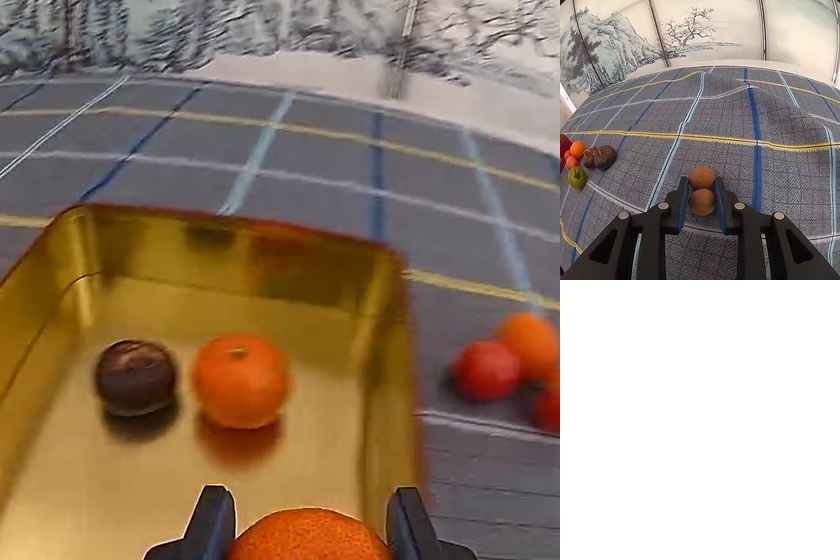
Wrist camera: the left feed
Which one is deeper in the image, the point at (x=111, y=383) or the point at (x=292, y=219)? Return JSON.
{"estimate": "point at (x=292, y=219)"}
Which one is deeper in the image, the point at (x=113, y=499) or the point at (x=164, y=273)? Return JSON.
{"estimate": "point at (x=164, y=273)"}
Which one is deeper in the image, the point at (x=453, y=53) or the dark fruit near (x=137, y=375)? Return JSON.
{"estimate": "point at (x=453, y=53)"}
